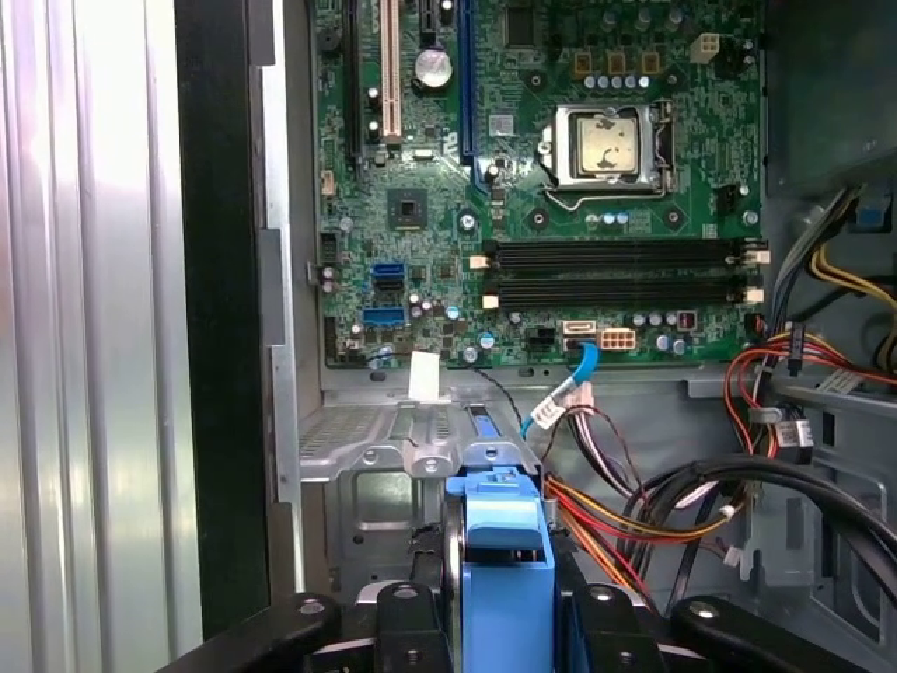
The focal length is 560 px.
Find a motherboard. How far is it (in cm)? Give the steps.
Pixel: (540, 164)
Opposite edges: (320, 183), (760, 183)
Size in pixels = 760 - 320 = 440 px
Actual size ≈ 24.2 cm
Distance from the camera = focal length × actual size / size in pixels = 560 × 24.2 / 440 = 30.8 cm
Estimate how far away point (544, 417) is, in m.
0.256
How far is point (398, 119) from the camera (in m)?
0.287
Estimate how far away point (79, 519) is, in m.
0.317
